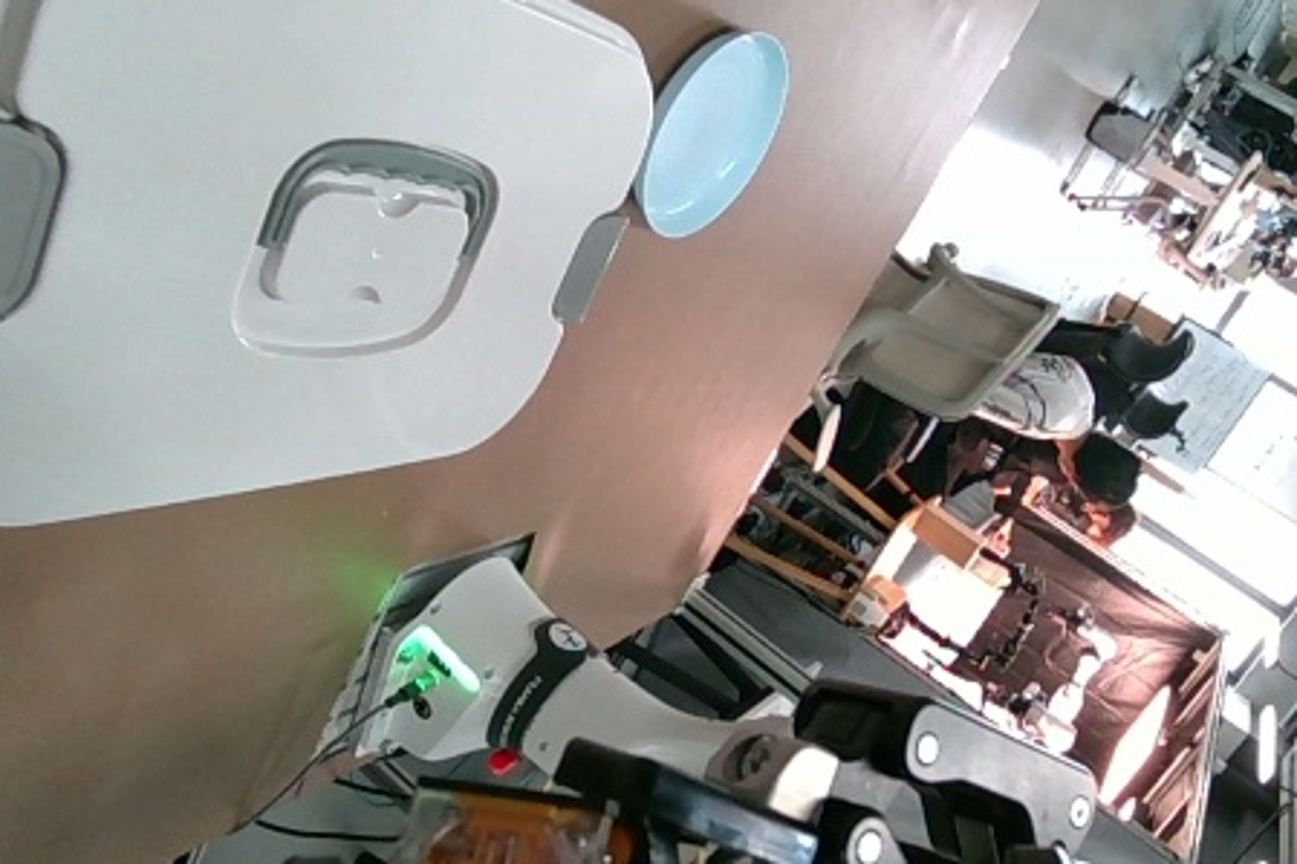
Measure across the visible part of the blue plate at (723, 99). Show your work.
Physical size ≈ 17.5 cm
Edge pixels: (665, 232), (753, 34)
Size in pixels = sqrt((753 - 665)^2 + (232 - 34)^2) = 217 px
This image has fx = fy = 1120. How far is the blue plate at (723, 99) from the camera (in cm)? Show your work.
Depth = focal length * physical size / size in pixels = 1120 * 17.5 / 217 = 90.3 cm
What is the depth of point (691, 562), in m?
1.643
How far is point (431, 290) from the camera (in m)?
0.498
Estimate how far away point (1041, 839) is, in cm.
23.1
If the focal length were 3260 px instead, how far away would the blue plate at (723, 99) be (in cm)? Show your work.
Depth = focal length * physical size / size in pixels = 3260 * 17.5 / 217 = 262.9 cm
